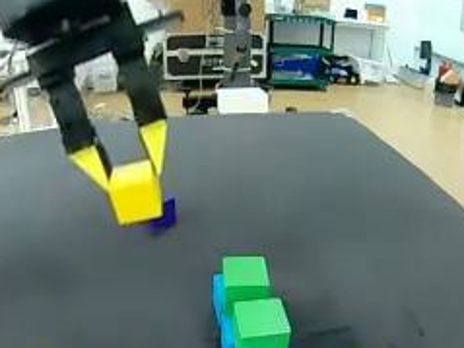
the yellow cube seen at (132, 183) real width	3.3 cm
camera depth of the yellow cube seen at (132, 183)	26.4 cm
